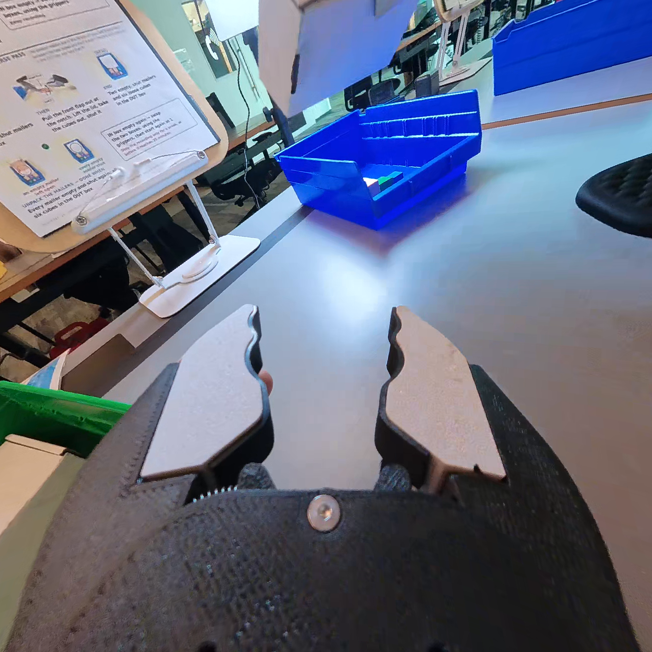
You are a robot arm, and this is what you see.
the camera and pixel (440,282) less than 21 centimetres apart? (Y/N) N.
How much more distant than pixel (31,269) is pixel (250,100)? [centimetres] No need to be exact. 324 centimetres more distance.
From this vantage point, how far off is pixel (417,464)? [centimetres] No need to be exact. Depth: 7 centimetres.
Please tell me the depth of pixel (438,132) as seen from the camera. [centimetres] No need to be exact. 45 centimetres.
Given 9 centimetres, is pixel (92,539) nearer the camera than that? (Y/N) Y.
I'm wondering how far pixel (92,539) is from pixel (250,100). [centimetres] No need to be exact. That's roughly 586 centimetres.
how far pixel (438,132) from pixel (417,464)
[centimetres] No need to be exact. Around 54 centimetres, point to point.
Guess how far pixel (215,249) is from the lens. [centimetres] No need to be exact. Estimated at 56 centimetres.
